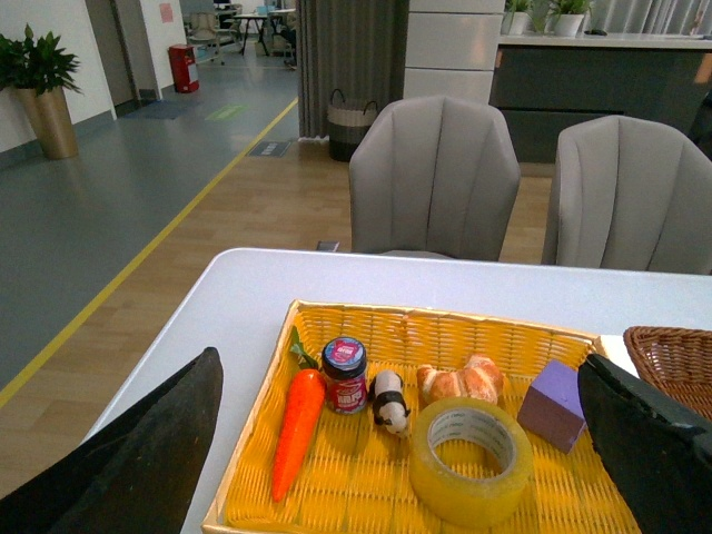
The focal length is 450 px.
Looking at this photo, what's the depth of the spot at pixel (x=614, y=402)? Answer: 86mm.
Guess how far the spot at pixel (x=131, y=512) is from the lens. Answer: 68mm.
Depth-wise, the spot at pixel (x=414, y=399) or the spot at pixel (x=388, y=157): which comes first? Answer: The spot at pixel (x=414, y=399).
I'm checking: the spot at pixel (x=566, y=482) further than 900mm from the camera? Answer: No.
Which of the spot at pixel (x=213, y=339) and the spot at pixel (x=454, y=135) is at the front, depth-wise? Answer: The spot at pixel (x=213, y=339).
